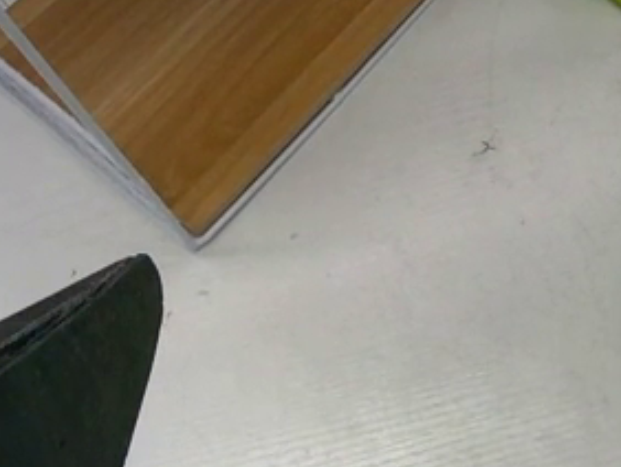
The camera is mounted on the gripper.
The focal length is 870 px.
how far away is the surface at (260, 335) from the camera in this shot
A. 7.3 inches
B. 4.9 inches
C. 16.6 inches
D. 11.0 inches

C

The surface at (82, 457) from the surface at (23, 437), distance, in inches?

0.7 inches

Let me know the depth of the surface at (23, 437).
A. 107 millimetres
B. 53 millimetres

A

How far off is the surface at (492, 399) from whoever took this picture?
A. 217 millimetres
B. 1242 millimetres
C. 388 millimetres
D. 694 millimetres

C

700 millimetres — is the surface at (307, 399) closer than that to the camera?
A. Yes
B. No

A

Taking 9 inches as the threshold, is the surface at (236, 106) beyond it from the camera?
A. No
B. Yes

B

